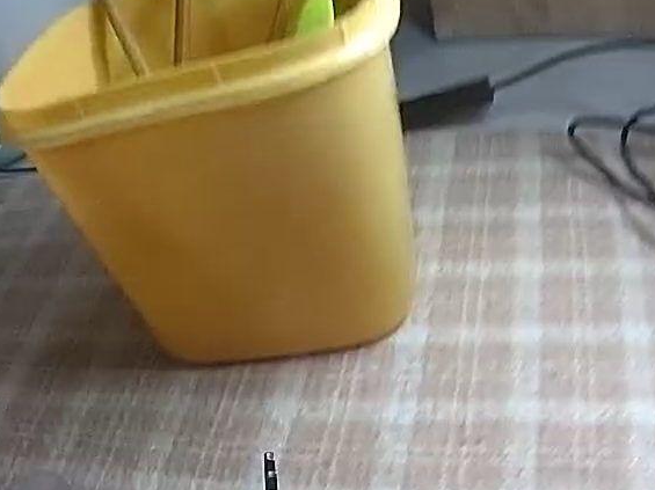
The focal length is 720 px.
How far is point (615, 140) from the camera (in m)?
0.344
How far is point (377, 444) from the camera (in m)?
0.267
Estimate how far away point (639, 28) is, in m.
0.411
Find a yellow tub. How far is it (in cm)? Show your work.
Pixel: (237, 183)
Endpoints: (44, 179), (400, 132)
Span in the image = sqrt((400 - 44)^2 + (179 - 132)^2) = 359 px
Actual span: about 12.5 cm
Depth = focal length * actual span / span in the image = 720 * 12.5 / 359 = 25.1 cm
